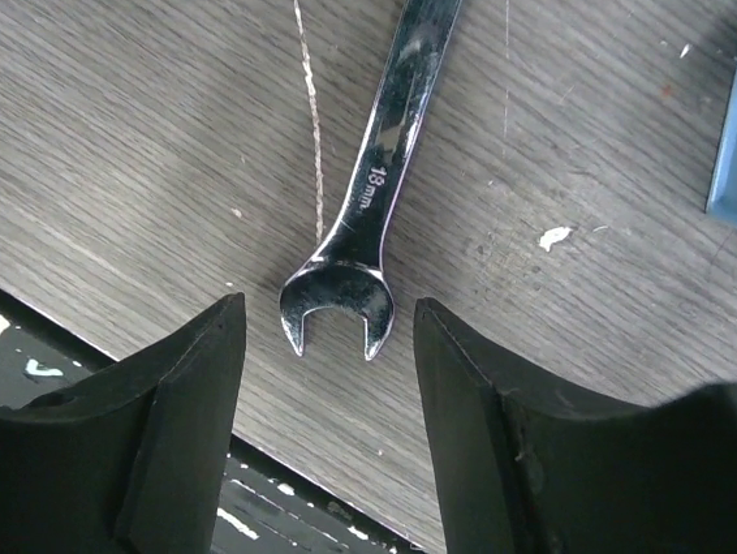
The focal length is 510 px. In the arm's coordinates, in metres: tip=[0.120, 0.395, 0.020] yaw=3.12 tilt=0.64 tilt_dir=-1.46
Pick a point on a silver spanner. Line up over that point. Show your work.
Silver spanner: at (340, 277)
Where the gripper would land: (329, 304)
Gap right in the picture ≈ 0.004 m
Gap up in the picture ≈ 0.009 m
Picture right, in the arm's axes = (cos(yaw), sin(yaw)) = (cos(3.12), sin(3.12)) = (-1.000, 0.022)
Picture up, in the arm's axes = (-sin(yaw), cos(yaw)) = (-0.022, -1.000)
Move = gap right · picture right + gap up · picture up = 0.004 · (-1.000, 0.022) + 0.009 · (-0.022, -1.000) = (-0.004, -0.009) m
New position = tip + move = (0.120, 0.395) + (-0.004, -0.009) = (0.116, 0.386) m
Distance to move = √((-0.004)² + (-0.009)²) = 0.010 m
Lined up already (within 0.02 m)? 0.010 < 0.02, so yes
